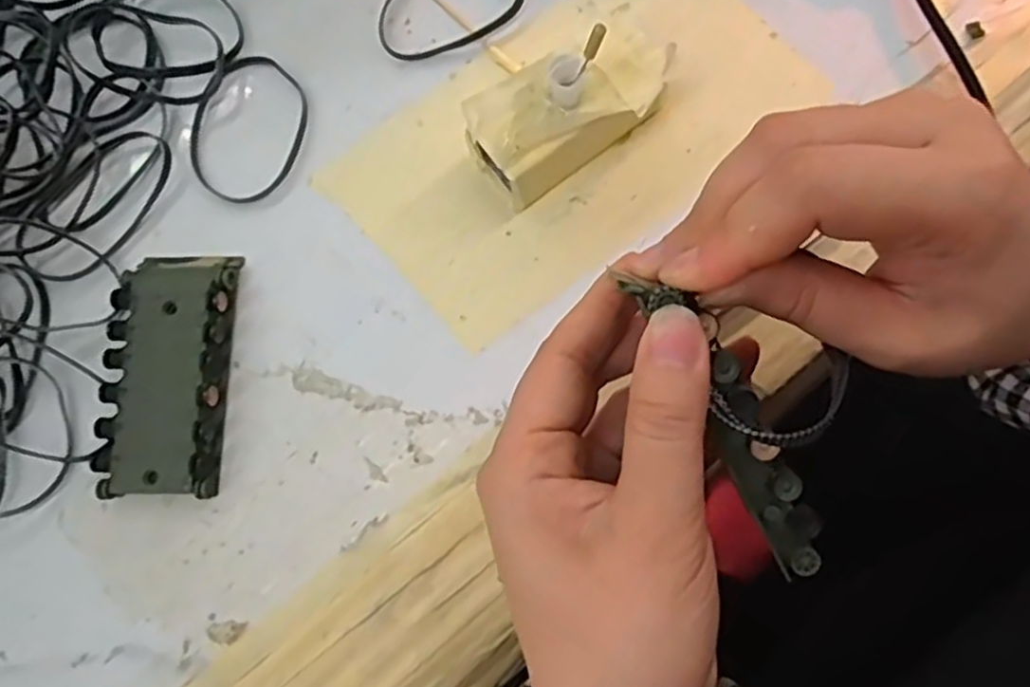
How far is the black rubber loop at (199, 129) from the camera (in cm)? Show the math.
Edge pixels: (248, 55), (248, 206)
Physical span ≈ 6.6 cm
Span in the image = 206 - 55 = 151 px
Focal length ≈ 730 px
Distance from the camera = focal length · physical span / span in the image = 730 · 6.6 / 151 = 31.9 cm
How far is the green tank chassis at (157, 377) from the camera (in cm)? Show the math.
Edge pixels: (178, 257), (152, 494)
Physical span ≈ 9.4 cm
Span in the image = √((178 - 152)² + (494 - 257)²) = 238 px
Distance from the camera = focal length · physical span / span in the image = 730 · 9.4 / 238 = 28.8 cm
